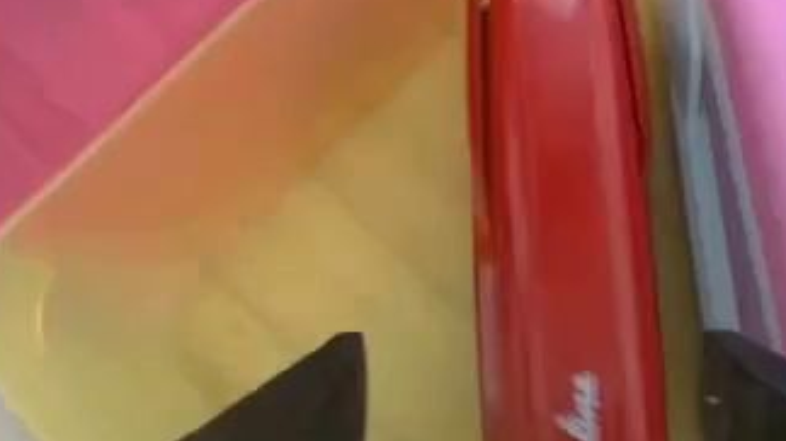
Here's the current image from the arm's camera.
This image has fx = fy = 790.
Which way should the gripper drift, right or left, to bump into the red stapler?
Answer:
Right
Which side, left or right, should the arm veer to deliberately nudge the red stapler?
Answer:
Right
